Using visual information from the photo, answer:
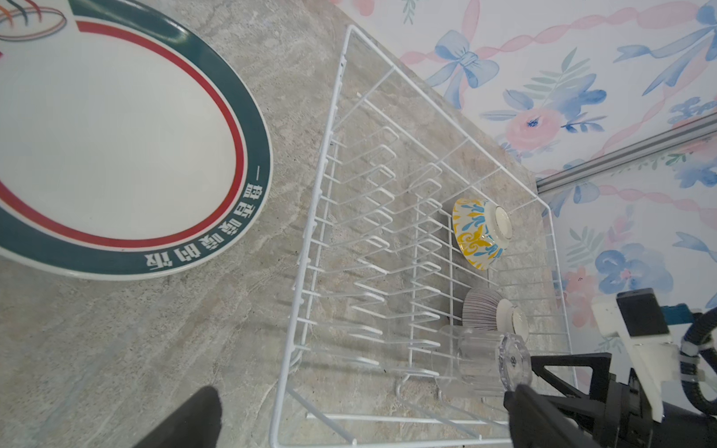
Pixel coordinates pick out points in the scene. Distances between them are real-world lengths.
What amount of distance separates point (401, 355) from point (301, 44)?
0.407 metres

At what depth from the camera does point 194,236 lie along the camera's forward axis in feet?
0.745

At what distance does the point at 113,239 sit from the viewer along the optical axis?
0.200m

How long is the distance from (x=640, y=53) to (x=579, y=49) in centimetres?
11.0

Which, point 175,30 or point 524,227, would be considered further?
point 524,227

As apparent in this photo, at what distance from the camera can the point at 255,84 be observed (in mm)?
346

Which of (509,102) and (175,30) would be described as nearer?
(175,30)

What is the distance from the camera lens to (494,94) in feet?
2.084

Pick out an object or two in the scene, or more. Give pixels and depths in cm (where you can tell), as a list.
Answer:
- yellow-blue bowl (477, 233): 45.8 cm
- clear glass cup (477, 366)
- teal-rimmed plate (84, 133): 21.2 cm
- purplish striped bowl (484, 310): 41.8 cm

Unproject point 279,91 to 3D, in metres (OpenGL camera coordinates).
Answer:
(-0.095, 0.150, -0.365)

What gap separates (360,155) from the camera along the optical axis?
420 mm

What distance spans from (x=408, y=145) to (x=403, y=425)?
0.382 metres

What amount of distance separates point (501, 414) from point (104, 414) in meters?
0.518

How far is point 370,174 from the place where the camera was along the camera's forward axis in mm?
424

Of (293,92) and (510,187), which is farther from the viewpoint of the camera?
(510,187)

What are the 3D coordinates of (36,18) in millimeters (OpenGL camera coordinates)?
(-210, 126, -202)

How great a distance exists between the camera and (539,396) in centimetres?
8.3

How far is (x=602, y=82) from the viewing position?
593 mm
